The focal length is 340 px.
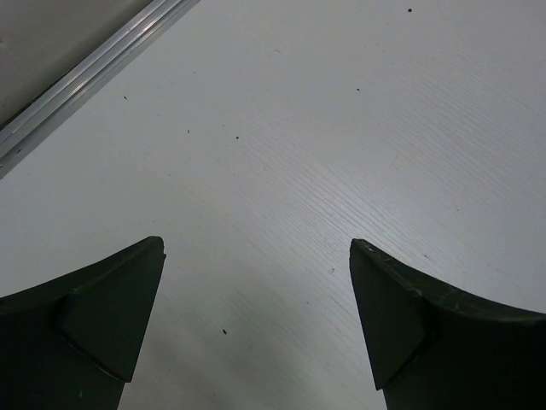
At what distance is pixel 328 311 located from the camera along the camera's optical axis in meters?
0.254

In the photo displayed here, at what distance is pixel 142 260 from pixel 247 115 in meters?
0.195

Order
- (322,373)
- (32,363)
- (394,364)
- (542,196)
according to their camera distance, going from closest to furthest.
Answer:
(32,363)
(394,364)
(322,373)
(542,196)

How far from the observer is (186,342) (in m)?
0.250

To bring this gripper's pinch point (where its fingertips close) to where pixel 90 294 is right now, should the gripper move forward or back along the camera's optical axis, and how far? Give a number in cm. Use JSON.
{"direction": "back", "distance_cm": 5.9}

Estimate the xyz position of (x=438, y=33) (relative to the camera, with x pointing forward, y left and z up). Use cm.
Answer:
(30.7, -16.0, 16.2)

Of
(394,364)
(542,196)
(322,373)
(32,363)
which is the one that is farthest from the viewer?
(542,196)

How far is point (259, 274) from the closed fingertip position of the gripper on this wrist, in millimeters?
117

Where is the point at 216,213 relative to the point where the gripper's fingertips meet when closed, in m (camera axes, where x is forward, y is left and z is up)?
(0.123, 0.035, 0.013)

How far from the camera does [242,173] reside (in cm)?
27.9

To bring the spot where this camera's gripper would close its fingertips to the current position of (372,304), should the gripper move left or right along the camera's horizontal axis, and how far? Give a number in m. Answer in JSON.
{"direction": "right", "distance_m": 0.042}

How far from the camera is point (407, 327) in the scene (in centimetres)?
8.7

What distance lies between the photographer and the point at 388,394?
10.1 cm

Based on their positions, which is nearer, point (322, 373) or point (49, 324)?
point (49, 324)

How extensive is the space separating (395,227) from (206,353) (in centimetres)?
17.6

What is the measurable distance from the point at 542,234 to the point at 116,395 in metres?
0.315

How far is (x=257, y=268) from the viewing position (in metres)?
0.262

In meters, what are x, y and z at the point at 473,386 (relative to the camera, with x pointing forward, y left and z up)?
(0.063, -0.039, -0.034)

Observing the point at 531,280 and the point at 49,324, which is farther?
the point at 531,280

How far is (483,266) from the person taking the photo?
26.0 cm

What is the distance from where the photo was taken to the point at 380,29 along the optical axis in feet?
1.013

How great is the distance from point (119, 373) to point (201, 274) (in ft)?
0.504

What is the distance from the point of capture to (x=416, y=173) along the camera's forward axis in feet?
0.911

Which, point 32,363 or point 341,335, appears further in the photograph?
point 341,335

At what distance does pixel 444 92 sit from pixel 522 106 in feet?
0.225

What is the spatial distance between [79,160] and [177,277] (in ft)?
0.436

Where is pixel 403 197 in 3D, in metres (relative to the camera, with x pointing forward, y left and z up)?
(0.273, -0.112, 0.009)
